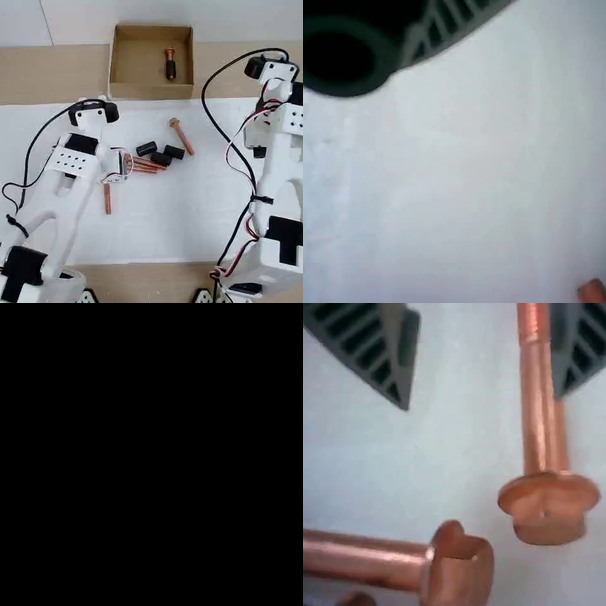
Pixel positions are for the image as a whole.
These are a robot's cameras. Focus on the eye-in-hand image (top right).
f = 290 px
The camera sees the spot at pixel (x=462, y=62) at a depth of 21.0 cm.
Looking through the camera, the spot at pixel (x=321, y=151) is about 23.8 cm away.
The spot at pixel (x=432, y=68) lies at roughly 21.2 cm from the camera.
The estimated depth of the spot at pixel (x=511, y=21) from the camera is 19.9 cm.
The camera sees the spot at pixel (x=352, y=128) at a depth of 23.0 cm.
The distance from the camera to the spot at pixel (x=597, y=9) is 19.5 cm.
